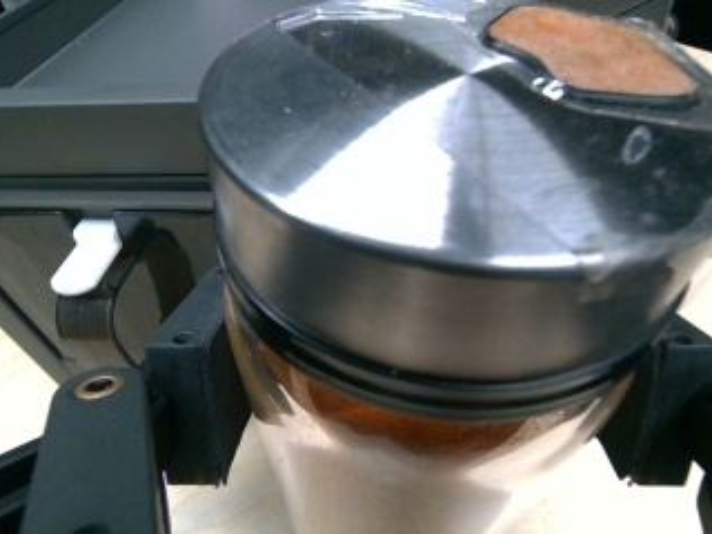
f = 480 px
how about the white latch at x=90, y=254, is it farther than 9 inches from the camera no
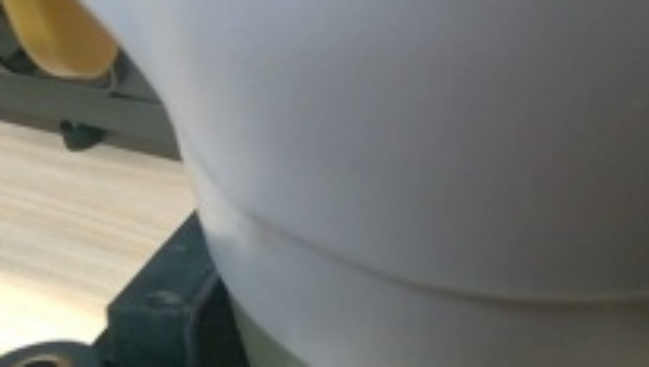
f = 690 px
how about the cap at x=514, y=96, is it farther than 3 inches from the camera no
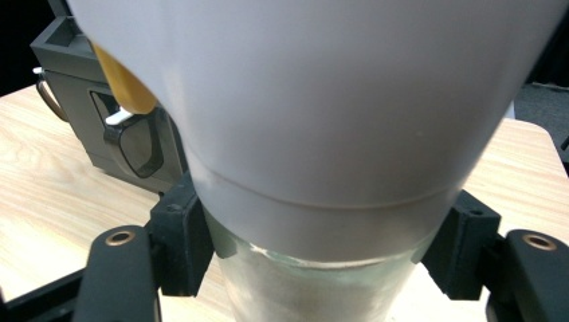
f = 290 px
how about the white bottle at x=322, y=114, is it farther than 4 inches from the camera no
